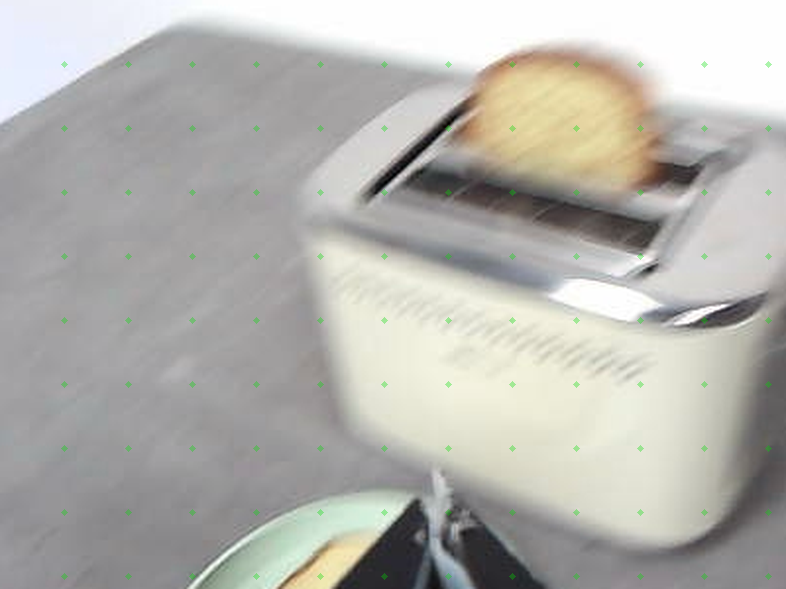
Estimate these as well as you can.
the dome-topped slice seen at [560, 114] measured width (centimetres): 6.7
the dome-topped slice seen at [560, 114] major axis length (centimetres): 10.4
